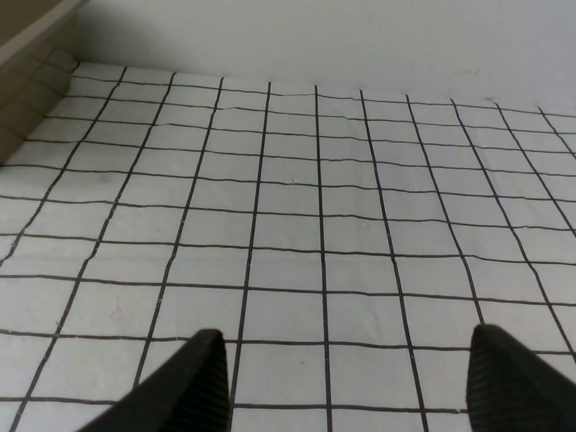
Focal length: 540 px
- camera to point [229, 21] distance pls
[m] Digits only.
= 0.550
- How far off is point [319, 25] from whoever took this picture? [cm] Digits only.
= 54.5
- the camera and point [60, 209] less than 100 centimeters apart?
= yes
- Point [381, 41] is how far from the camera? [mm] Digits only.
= 548
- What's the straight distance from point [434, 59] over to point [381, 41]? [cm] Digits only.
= 5.8
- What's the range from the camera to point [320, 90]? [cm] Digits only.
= 56.9
